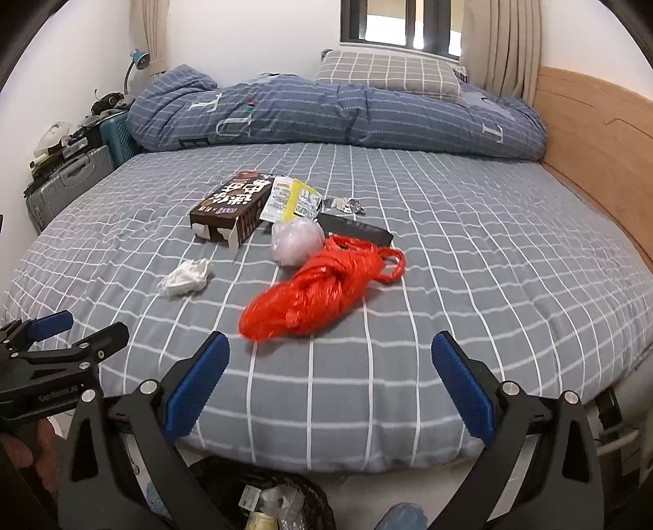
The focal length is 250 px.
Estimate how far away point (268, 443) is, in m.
0.163
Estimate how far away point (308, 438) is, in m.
0.163
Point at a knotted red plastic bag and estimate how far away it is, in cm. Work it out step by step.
Pixel: (334, 278)
Endpoints: (303, 265), (337, 318)
Size in the image = sqrt((337 - 303)^2 + (318 - 265)^2) = 63 px
Real size ≈ 5.5 cm
Distance from the camera = focal length * real size / size in the image = 250 * 5.5 / 63 = 21.8 cm
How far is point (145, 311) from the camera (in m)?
0.229
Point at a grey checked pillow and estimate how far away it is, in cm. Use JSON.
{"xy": [423, 76], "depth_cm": 74.9}
